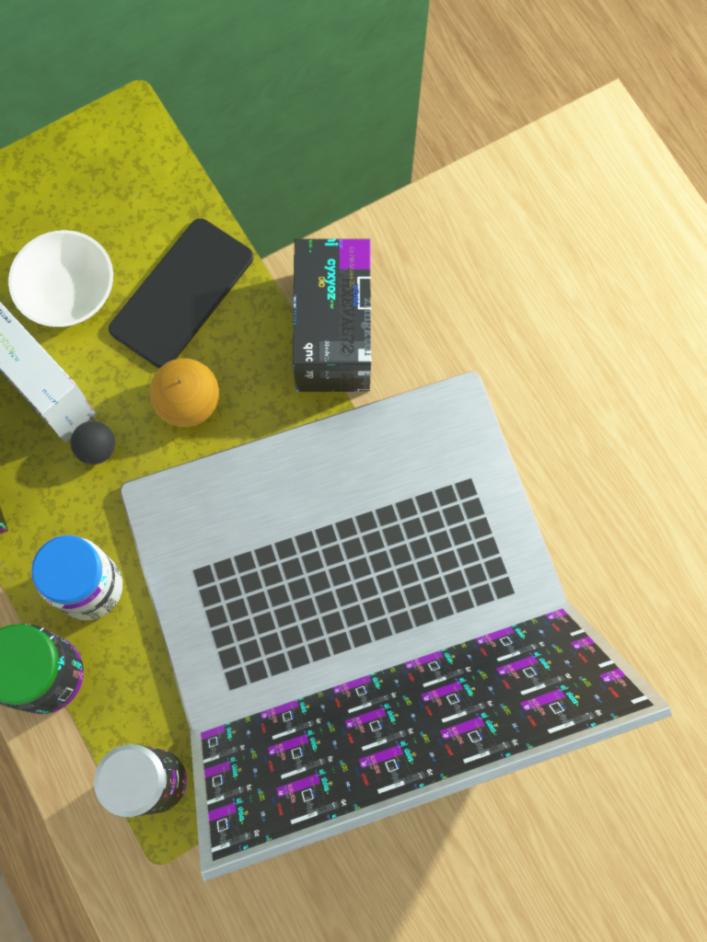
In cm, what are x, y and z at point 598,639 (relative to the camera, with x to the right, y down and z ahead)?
(19.9, 13.7, 96.3)

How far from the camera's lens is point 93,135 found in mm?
1175

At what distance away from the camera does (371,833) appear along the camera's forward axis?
3.299ft

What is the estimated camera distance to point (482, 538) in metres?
1.059

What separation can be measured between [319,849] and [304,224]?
1217 mm

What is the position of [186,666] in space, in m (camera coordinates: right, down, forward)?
(-0.145, 0.170, 1.029)

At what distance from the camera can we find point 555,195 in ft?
3.806

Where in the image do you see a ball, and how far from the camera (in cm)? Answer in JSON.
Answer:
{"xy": [92, 442], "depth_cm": 105.3}

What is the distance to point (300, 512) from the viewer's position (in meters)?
1.064

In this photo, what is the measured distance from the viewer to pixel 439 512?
41.87 inches

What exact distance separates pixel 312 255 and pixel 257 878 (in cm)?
54.1

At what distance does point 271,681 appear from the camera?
3.365ft

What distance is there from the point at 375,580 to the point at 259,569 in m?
0.103

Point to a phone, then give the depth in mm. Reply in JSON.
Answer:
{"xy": [180, 292], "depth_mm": 1123}

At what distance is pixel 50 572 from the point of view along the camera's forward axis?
0.966m

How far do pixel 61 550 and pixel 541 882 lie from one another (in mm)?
487

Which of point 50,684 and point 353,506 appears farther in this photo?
point 353,506

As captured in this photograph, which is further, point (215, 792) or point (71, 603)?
point (71, 603)

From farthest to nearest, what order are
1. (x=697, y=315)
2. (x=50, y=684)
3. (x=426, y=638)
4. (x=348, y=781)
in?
(x=697, y=315)
(x=426, y=638)
(x=50, y=684)
(x=348, y=781)
